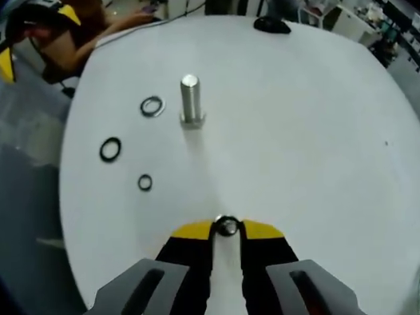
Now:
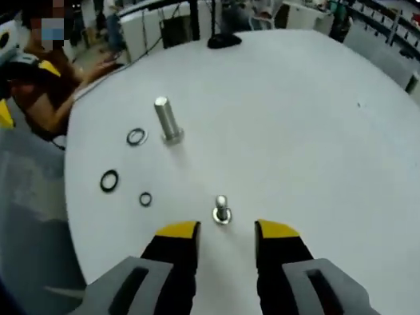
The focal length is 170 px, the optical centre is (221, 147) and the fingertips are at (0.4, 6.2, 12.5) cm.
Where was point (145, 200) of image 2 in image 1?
[144, 184]
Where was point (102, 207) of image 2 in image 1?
[97, 178]
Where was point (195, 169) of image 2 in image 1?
[207, 162]
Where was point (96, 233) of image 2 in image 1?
[85, 204]
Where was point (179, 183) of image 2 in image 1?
[186, 175]
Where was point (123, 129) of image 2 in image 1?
[139, 93]
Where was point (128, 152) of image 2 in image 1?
[139, 122]
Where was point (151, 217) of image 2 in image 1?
[148, 205]
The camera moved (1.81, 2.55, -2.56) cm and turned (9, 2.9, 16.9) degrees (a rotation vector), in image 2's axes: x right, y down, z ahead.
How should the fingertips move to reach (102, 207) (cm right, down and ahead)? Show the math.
Match in image 1: (97, 178)
Lens distortion: large, but it mostly cancels out here
Without the rotation = (97, 178) rotated by (-9, -2.9, -16.9) degrees = (95, 249)
Shift in y = 249 - 207 = 42 px
Pixels from centre = 249 - 147 = 102 px
Depth = (focal length * move down - pixels from centre * move ahead) / shift = (170 * 2.55 - 102 * (-2.56)) / 42 = (433.5 - (-261.12)) / 42 = 694.62 / 42 = 16.5 cm
Right of the camera ≈ -14.9 cm
Down from the camera ≈ 7.6 cm
Offset = (right, down, depth) - fingertips = (-14.9, 7.6, 16.5) - (0.4, 6.2, 12.5) = (-15.3, 1.4, 4.0) cm
Between the fingers? no
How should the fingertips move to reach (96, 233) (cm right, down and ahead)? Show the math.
Match in image 1: (85, 204)
Lens distortion: large, but it mostly cancels out here
Without the rotation = (85, 204) rotated by (-9, -2.9, -16.9) degrees = (87, 284)
Shift in y = 284 - 233 = 51 px
Pixels from centre = 284 - 147 = 137 px
Depth = (focal length * move down - pixels from centre * move ahead) / shift = (170 * 2.55 - 137 * (-2.56)) / 51 = (433.5 - (-350.72)) / 51 = 784.22 / 51 = 15.4 cm
Right of the camera ≈ -16.3 cm
Down from the camera ≈ 11.3 cm
Offset = (right, down, depth) - fingertips = (-16.3, 11.3, 15.4) - (0.4, 6.2, 12.5) = (-16.7, 5.1, 2.9) cm
Between the fingers? no
